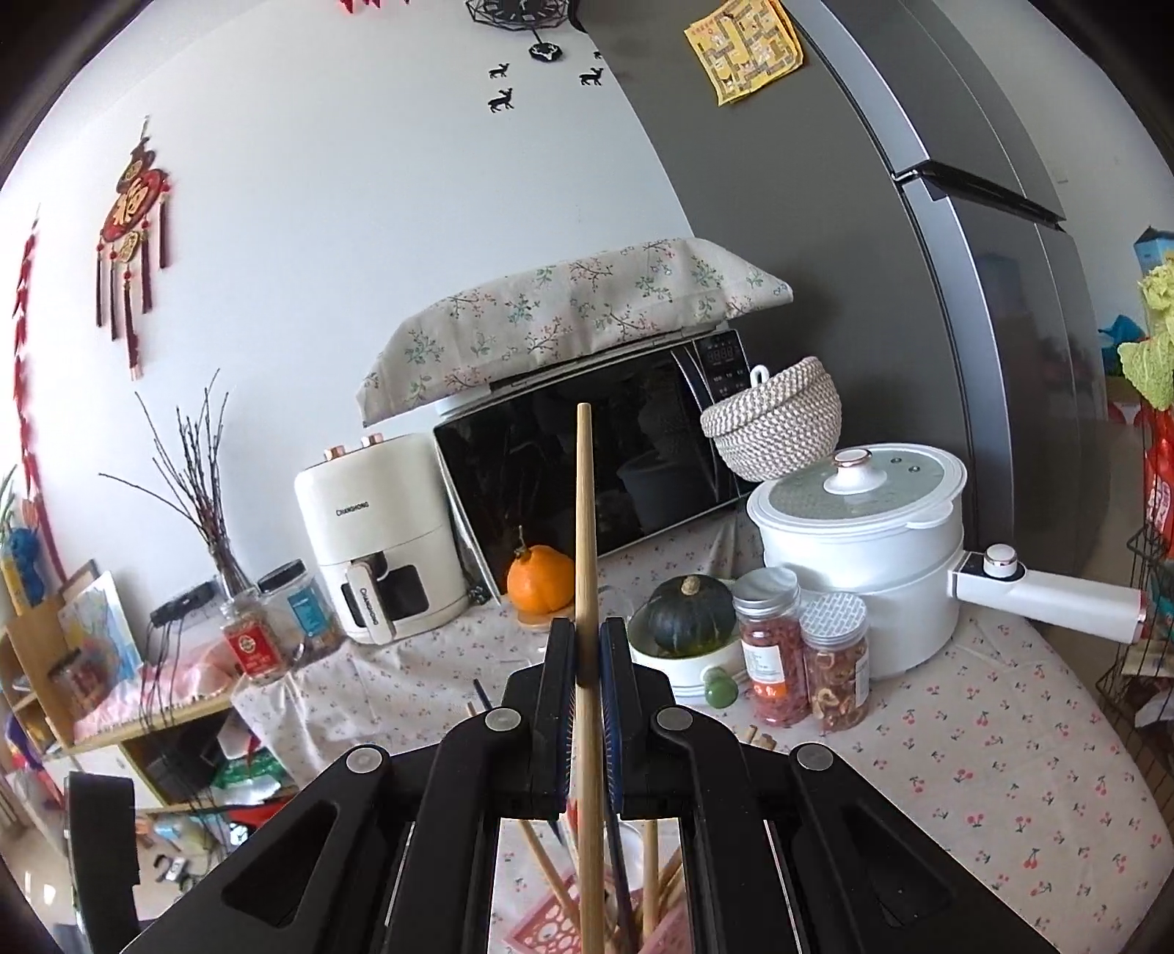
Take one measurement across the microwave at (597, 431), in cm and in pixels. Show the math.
Actual size ≈ 26.0 cm
Edge pixels: (569, 363), (641, 539)
Size in pixels = √((641 - 569)² + (539 - 363)²) = 190 px
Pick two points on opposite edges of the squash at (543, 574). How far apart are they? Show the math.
Actual size ≈ 7.5 cm
Edge pixels: (533, 615), (550, 547)
Size in pixels = √((550 - 533)² + (615 - 547)²) = 70 px
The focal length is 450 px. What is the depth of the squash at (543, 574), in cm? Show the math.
Distance = focal length × actual size / size in pixels = 450 × 7.5 / 70 = 48.2 cm
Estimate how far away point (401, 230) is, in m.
0.743
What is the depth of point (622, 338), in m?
0.548
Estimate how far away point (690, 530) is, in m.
0.680
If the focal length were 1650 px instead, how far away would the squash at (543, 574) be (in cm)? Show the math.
Distance = focal length × actual size / size in pixels = 1650 × 7.5 / 70 = 176.8 cm
